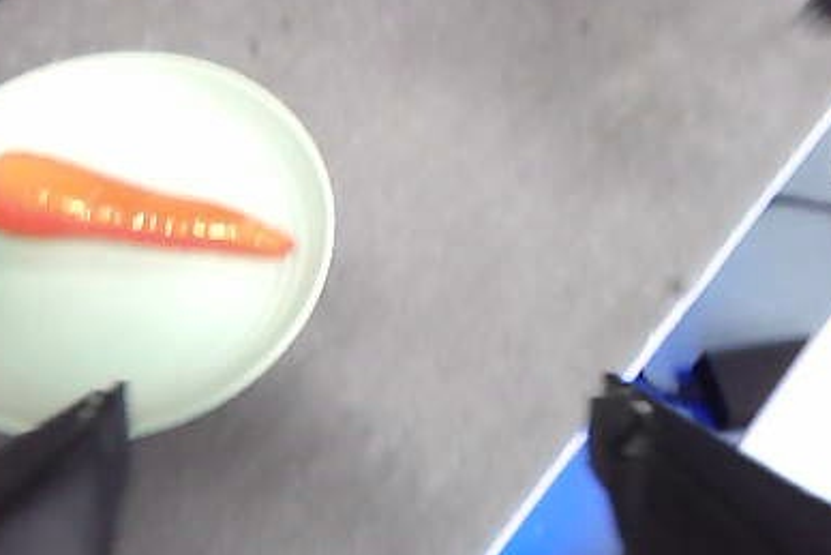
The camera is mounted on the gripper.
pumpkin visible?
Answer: no
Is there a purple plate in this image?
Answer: no
